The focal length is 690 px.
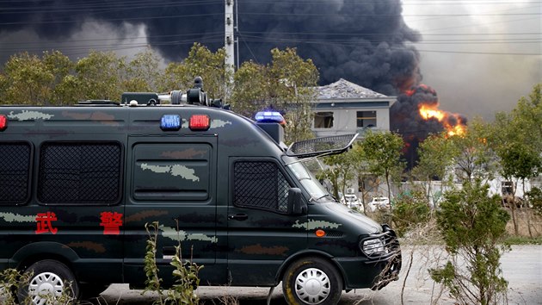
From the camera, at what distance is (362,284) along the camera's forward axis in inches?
336

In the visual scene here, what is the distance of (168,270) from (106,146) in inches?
70.2

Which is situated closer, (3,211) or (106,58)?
(3,211)

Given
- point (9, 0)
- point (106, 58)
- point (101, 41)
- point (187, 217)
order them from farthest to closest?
point (9, 0)
point (101, 41)
point (106, 58)
point (187, 217)

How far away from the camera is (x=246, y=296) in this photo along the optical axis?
10305mm

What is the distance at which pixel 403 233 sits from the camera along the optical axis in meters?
9.57

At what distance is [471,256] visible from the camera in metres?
7.06

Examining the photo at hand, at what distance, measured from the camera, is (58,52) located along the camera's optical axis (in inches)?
1390

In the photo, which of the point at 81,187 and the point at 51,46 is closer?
the point at 81,187

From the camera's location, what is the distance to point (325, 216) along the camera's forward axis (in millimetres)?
8617

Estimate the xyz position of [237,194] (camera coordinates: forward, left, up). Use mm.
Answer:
(8719, 428, -525)

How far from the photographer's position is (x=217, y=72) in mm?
29906

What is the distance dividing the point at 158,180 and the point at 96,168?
0.85 meters

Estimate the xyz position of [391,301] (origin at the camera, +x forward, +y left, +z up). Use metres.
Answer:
(9.70, -1.69, -2.09)

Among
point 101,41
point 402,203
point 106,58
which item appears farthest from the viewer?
point 101,41

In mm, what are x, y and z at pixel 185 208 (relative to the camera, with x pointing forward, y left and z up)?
(8609, 1064, -701)

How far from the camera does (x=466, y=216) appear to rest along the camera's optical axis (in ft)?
23.2

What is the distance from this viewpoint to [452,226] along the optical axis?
23.3 feet

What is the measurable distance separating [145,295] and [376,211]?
39.3 ft

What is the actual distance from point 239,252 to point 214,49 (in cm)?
6606

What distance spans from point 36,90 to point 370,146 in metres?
16.8

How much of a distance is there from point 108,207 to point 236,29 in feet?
112
